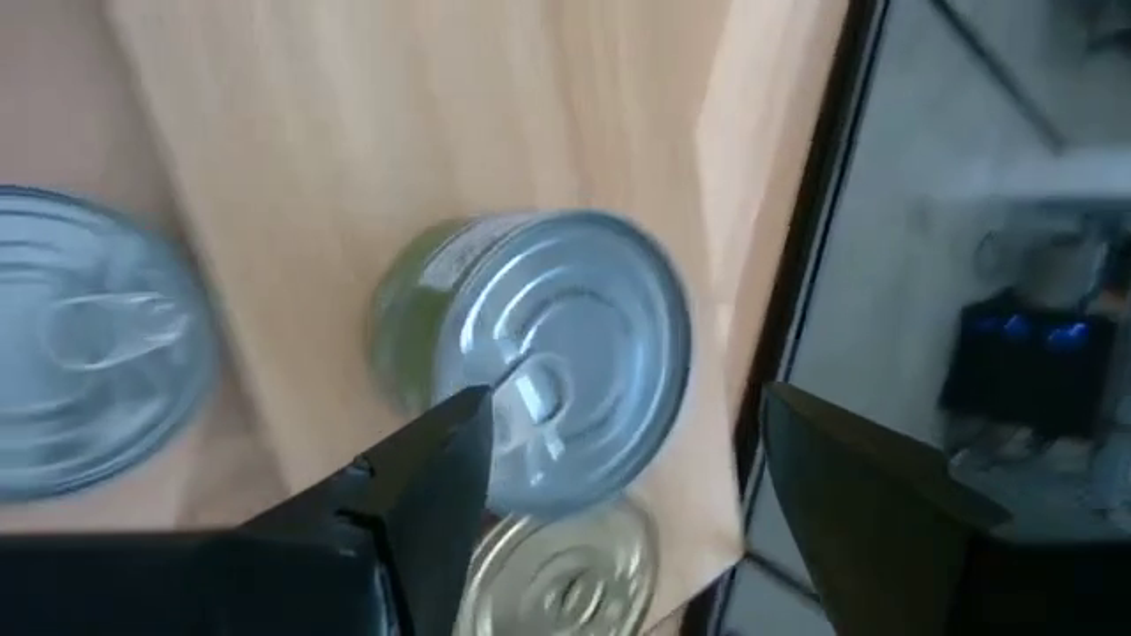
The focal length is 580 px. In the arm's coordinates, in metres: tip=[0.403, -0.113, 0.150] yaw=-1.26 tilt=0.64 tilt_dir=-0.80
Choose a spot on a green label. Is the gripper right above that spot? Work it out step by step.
Green label: pixel (410, 322)
Going straight down, the gripper lands at: (498, 373)
Error right in the picture ≈ -0.009 m
Error up in the picture ≈ 0.010 m
Picture right, in the arm's axes = (cos(yaw), sin(yaw)) = (cos(-1.26), sin(-1.26)) = (0.306, -0.952)
Picture up, in the arm's axes = (-sin(yaw), cos(yaw)) = (0.952, 0.306)
Move = error right × picture right + error up × picture up = -0.009 × (0.306, -0.952) + 0.010 × (0.952, 0.306) = (0.007, 0.012) m
New position = tip + move = (0.403, -0.113) + (0.007, 0.012) = (0.410, -0.101) m
Distance to move = √(0.007² + 0.012²) = 0.014 m
Lined up (within 0.02 m)? 0.014 < 0.02, so yes
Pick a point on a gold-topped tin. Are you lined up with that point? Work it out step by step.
Gold-topped tin: pixel (569, 575)
Going straight down, the gripper lands at: (498, 373)
Error right in the picture ≈ 0.046 m
Error up in the picture ≈ -0.084 m
Picture right, in the arm's axes = (cos(yaw), sin(yaw)) = (cos(-1.26), sin(-1.26)) = (0.306, -0.952)
Picture up, in the arm's axes = (-sin(yaw), cos(yaw)) = (0.952, 0.306)
Move = error right × picture right + error up × picture up = 0.046 × (0.306, -0.952) + (-0.084) × (0.952, 0.306) = (-0.066, -0.069) m
New position = tip + move = (0.403, -0.113) + (-0.066, -0.069) = (0.337, -0.182) m
Distance to move = √((-0.066)² + (-0.069)²) = 0.095 m
Lined up (within 0.02 m)? 0.095 ≥ 0.02, so no
